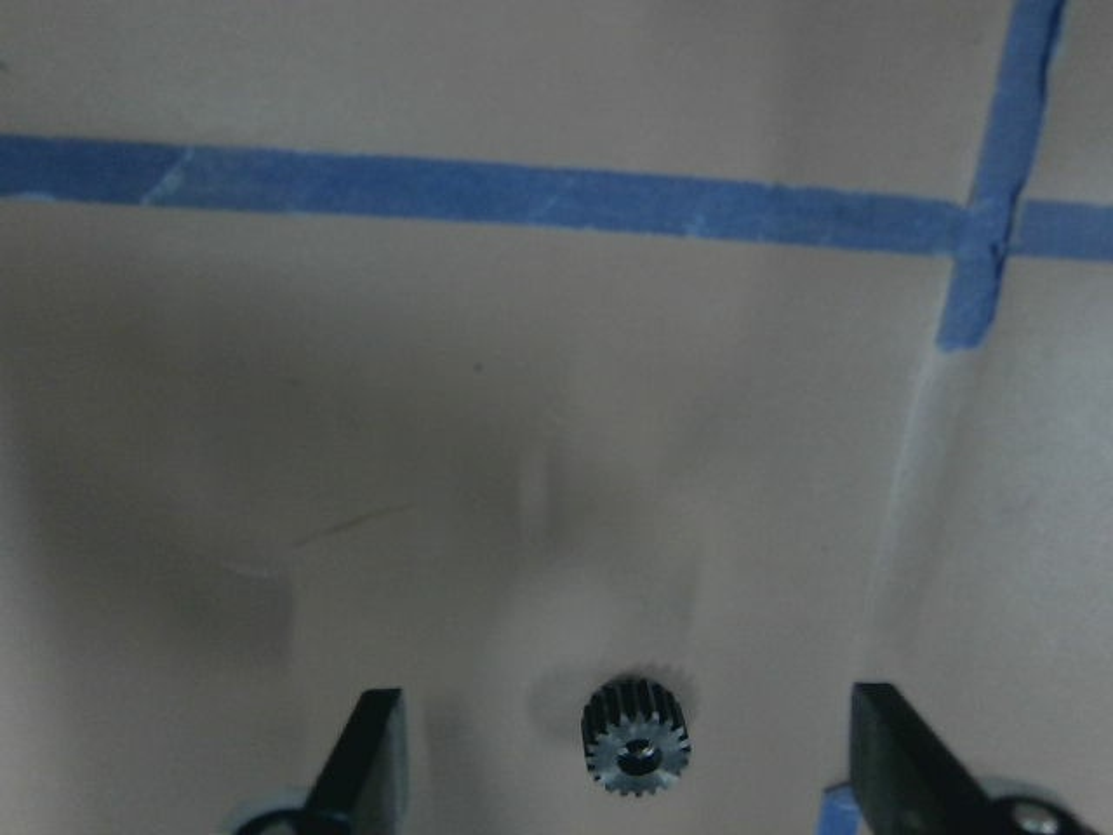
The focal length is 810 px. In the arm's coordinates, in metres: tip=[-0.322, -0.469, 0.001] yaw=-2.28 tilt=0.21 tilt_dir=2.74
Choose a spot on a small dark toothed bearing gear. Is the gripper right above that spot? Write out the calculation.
Small dark toothed bearing gear: at (635, 734)
Going straight down, the gripper lands at: (620, 696)
Error right in the picture ≈ 0.002 m
Error up in the picture ≈ -0.006 m
Picture right, in the arm's axes = (cos(yaw), sin(yaw)) = (cos(-2.28), sin(-2.28)) = (-0.651, -0.759)
Picture up, in the arm's axes = (-sin(yaw), cos(yaw)) = (0.759, -0.651)
Move = error right × picture right + error up × picture up = 0.002 × (-0.651, -0.759) + (-0.006) × (0.759, -0.651) = (-0.006, 0.002) m
Target = tip + move = (-0.322, -0.469) + (-0.006, 0.002) = (-0.328, -0.467) m
Distance to move = √((-0.006)² + 0.002²) = 0.006 m
Lined up (within 0.02 m)? 0.006 < 0.02, so yes
